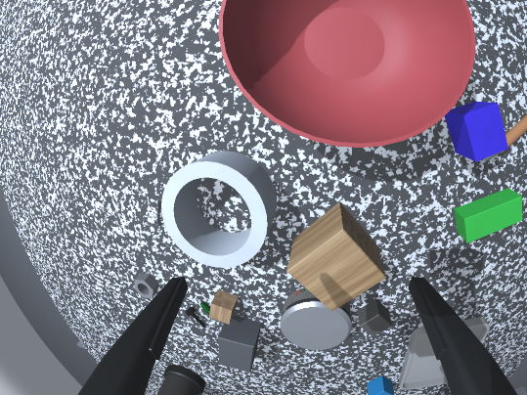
Work out how far the can is from the camera's viewpoint. Reply in plain English. Answer: The camera depth at the can is 28.6 cm.
Would the hand remain short of the bolt @ (158, 213) following a 10 cm forward move along its axis? Return a boolean. Answer: true
How far forward is the block @ (476, 130), measured from the fingertips along where the gripper points? Reply in plain English. Answer: The along-axis distance from the fingertips to the block @ (476, 130) works out to 11.3 cm.
You're trying to reach the block @ (476, 130). Move left or right? Reply in plain English. Answer: Measured against the claw, the block @ (476, 130) lies right.
Side of the block @ (488, 214) with respect to the end effector: left or right? Reply in plain English. Answer: Compared with the jaws, the block @ (488, 214) is off to the right.
how much to nudge the hand left or right for the cube @ (374, 318)
Reply in plain English. Answer: The off-center distance of the cube @ (374, 318) from the gripper centerline is 9.0 cm right.
